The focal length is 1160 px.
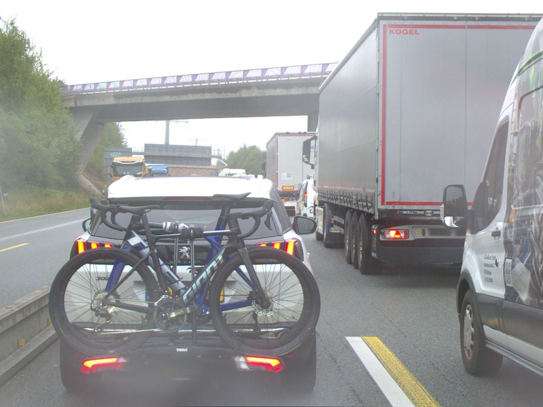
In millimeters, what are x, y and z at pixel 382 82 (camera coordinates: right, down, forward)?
(1603, -1732, 16785)

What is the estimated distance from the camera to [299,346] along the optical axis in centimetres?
697

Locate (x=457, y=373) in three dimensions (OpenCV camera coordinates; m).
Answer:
(1.51, 1.37, 9.45)

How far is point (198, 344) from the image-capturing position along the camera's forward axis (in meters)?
6.94

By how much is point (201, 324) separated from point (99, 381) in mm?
696

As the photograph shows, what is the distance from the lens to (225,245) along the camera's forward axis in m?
7.02

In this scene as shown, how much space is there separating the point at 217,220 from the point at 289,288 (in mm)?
832

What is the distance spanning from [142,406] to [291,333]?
985 millimetres

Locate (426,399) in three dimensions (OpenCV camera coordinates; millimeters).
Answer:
(1110, 1391, 8341)

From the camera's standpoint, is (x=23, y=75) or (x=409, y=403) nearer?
(x=409, y=403)

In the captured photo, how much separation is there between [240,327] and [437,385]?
7.10 ft

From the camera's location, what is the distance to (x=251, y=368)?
6982 millimetres

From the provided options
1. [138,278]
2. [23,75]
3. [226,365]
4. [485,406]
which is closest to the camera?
[226,365]

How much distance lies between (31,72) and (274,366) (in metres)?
66.2

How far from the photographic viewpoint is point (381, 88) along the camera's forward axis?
16.8 m

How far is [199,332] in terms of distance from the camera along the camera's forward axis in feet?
22.8

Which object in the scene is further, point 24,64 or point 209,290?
point 24,64

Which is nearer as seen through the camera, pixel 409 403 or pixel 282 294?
pixel 282 294

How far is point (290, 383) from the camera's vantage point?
22.8 feet

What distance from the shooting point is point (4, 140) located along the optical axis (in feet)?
186

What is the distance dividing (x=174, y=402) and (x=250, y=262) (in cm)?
96

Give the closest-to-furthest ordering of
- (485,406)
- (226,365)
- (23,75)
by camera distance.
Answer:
(226,365)
(485,406)
(23,75)

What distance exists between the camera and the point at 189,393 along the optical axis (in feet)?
22.7
